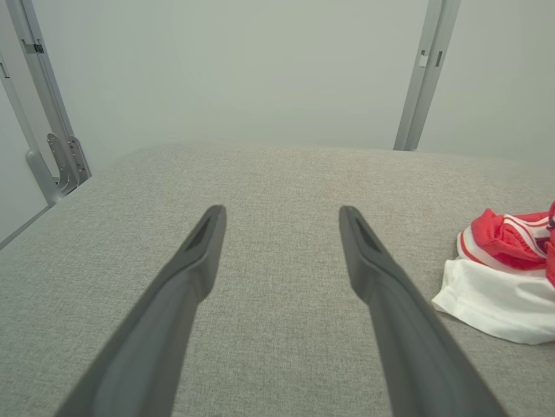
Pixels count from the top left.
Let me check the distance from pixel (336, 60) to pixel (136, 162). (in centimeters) 49.6
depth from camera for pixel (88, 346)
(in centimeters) 19.1
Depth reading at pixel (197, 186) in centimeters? 34.5
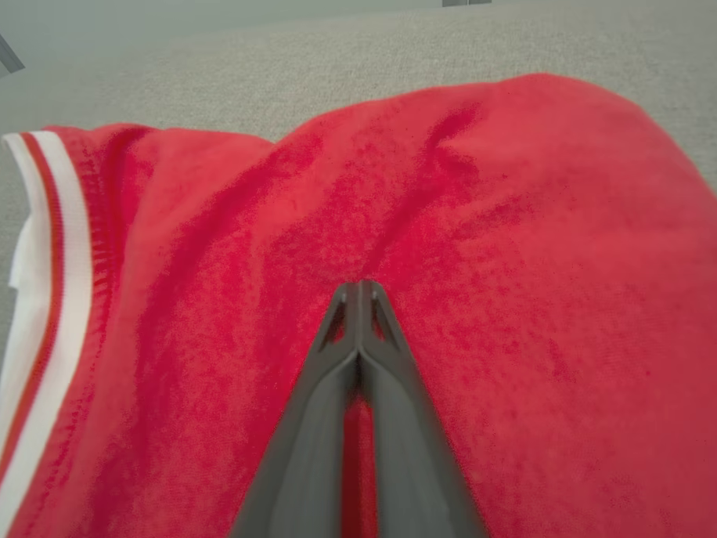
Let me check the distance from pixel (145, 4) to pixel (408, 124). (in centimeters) 73.5
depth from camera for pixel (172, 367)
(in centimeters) 10.3
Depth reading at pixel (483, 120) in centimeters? 14.2
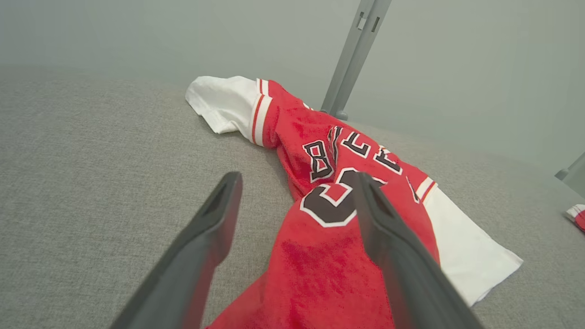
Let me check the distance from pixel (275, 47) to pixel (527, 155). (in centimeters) 89.4
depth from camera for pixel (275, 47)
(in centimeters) 62.9
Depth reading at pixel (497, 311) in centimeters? 23.3
